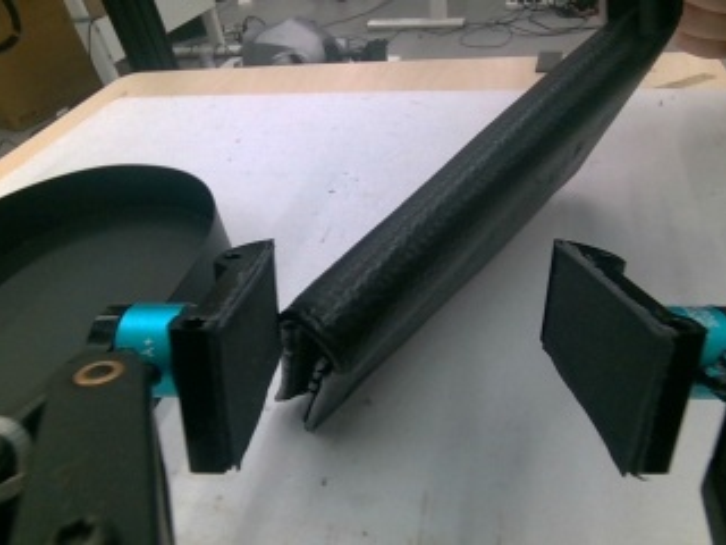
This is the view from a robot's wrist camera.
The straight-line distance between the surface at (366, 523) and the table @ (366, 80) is 378 millimeters.
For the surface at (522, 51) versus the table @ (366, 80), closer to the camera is the table @ (366, 80).
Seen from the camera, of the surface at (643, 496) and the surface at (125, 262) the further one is the surface at (125, 262).
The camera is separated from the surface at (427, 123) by 337 millimeters.
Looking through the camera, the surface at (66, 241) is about 290 millimeters away.
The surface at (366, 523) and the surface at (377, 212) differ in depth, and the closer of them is the surface at (366, 523).
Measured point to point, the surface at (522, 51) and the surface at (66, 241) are 2110 millimeters apart.
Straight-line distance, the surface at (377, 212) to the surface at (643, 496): 176 millimeters.
